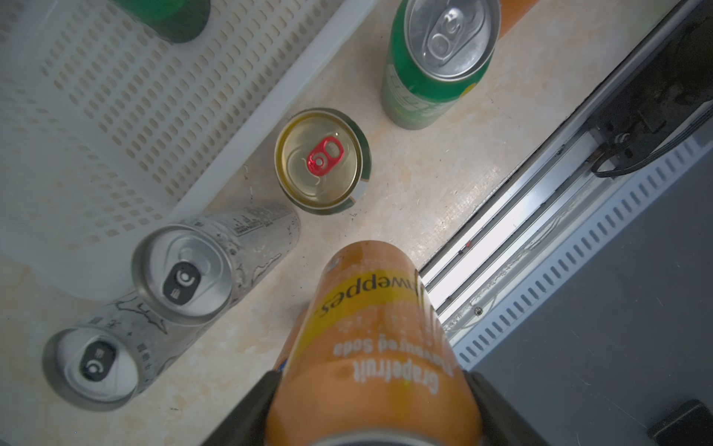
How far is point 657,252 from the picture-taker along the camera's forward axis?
28.5 cm

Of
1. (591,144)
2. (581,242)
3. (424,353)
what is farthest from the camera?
(581,242)

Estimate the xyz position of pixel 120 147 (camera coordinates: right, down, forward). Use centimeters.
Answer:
(-24.1, -8.0, 24.7)

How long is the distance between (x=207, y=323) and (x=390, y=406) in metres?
0.126

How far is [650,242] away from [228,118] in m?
0.475

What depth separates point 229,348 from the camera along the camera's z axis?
301 millimetres

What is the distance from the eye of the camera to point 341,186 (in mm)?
155

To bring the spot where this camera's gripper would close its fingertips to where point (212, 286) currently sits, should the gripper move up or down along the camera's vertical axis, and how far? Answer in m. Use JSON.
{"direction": "up", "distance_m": 0.024}

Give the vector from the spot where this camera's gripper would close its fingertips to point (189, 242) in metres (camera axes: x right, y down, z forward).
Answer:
(-0.092, -0.046, 0.036)

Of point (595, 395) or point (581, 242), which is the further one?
point (595, 395)

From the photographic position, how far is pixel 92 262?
18.5cm

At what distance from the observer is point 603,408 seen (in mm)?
325

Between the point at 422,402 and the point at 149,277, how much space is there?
0.150m

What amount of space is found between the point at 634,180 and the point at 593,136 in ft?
0.223

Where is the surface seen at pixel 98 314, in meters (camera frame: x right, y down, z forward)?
(-0.157, 0.044, 0.147)

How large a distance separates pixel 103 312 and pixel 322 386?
170 mm

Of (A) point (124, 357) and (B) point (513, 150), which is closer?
(A) point (124, 357)

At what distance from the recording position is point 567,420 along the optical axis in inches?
12.92

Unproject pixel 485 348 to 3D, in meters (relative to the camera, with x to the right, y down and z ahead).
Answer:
(0.148, 0.131, 0.306)

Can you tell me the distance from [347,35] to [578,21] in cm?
24.7

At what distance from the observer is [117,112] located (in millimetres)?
241

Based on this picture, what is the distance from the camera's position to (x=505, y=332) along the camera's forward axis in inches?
11.89

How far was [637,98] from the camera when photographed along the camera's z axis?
23.6 centimetres

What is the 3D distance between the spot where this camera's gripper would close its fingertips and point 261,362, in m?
0.265

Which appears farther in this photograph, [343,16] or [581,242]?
[581,242]

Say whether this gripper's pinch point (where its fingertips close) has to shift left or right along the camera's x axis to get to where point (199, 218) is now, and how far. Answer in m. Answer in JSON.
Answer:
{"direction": "left", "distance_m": 0.092}

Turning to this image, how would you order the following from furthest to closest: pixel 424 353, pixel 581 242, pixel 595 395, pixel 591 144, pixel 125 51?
pixel 595 395
pixel 581 242
pixel 591 144
pixel 125 51
pixel 424 353
